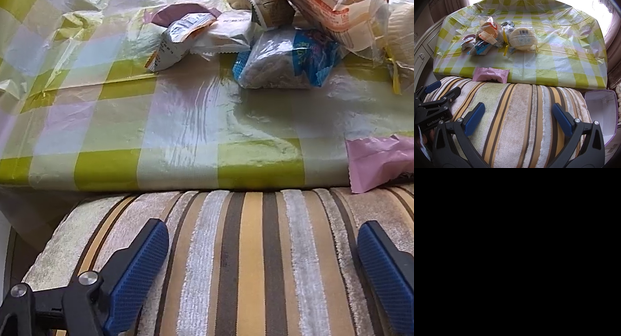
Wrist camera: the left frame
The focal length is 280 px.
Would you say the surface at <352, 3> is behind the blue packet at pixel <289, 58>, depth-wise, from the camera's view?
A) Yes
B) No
B
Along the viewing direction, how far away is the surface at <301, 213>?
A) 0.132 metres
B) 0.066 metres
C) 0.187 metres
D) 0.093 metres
A
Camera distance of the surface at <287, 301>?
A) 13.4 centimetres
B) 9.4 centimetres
B
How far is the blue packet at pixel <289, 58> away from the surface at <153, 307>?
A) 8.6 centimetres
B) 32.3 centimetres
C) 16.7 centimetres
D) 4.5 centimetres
C
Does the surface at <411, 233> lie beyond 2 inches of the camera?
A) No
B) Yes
B
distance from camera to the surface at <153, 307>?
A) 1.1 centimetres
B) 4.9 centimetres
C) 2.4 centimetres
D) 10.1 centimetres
D
